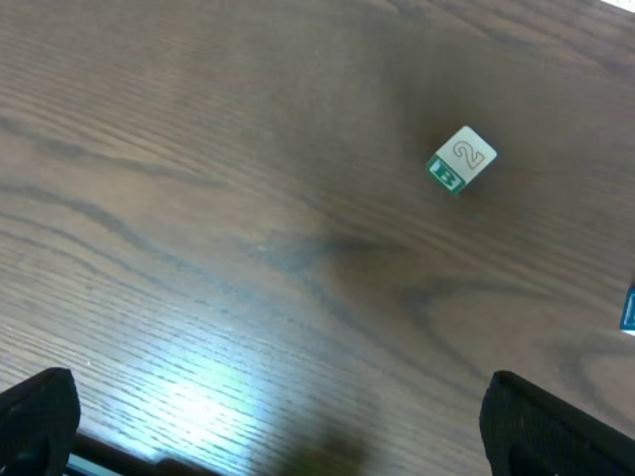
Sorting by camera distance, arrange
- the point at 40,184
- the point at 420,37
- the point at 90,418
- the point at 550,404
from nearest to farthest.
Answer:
the point at 550,404
the point at 90,418
the point at 40,184
the point at 420,37

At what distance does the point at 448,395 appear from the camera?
308mm

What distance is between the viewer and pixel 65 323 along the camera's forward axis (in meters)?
0.306

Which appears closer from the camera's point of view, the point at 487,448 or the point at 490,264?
the point at 487,448

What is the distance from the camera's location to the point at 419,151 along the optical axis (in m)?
0.338

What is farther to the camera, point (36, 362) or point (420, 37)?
point (420, 37)

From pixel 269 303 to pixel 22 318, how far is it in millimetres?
184

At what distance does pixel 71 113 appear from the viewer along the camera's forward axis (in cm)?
33.3

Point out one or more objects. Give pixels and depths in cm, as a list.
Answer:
- green-marked cube (462, 161): 30.6 cm

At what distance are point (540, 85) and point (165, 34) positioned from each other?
0.297 m

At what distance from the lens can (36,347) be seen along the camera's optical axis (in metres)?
0.302

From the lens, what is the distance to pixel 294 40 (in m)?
0.351

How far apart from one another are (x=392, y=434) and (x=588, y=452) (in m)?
0.255

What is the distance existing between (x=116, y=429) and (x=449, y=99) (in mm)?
343

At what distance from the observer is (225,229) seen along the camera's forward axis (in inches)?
12.69

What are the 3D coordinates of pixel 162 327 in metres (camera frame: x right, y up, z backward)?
(-0.112, -0.064, -0.308)

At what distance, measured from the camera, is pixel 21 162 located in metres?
0.325

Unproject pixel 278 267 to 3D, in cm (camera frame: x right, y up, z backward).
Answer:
(-2.9, -2.1, -31.9)
